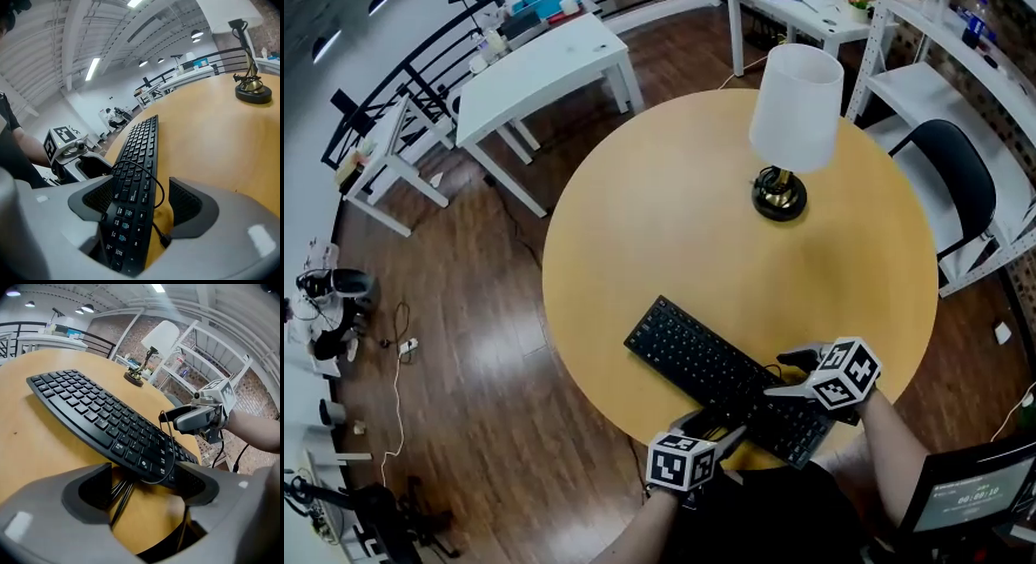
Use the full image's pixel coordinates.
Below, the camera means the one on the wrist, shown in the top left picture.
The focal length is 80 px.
**Question:** how far behind the point at (156,193), depth-wise, is the point at (158,146) in m? Return JSON.
**Answer:** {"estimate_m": 0.09}

**Question:** Estimate the camera's range to the keyboard at pixel (142,145). (Unit: m) Return JSON.
**Answer:** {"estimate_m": 0.24}

**Question:** Which is nearer in depth, the point at (202,123) or the point at (138,75)? Return JSON.
**Answer:** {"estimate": "point at (202,123)"}

**Question:** please estimate depth for the point at (122,99)
(Unit: m) Return JSON.
**Answer:** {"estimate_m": 4.49}

**Question:** Report the depth value at the point at (134,114). (Unit: m) Return JSON.
**Answer:** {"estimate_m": 4.24}

**Question:** Work out how far the point at (110,91) is from the camera's viewpoint. (Unit: m) Return JSON.
**Answer:** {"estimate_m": 3.97}

**Question:** Using depth, how far is the keyboard at pixel (142,145) from the point at (156,193) in m? Return JSON.
**Answer:** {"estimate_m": 0.13}

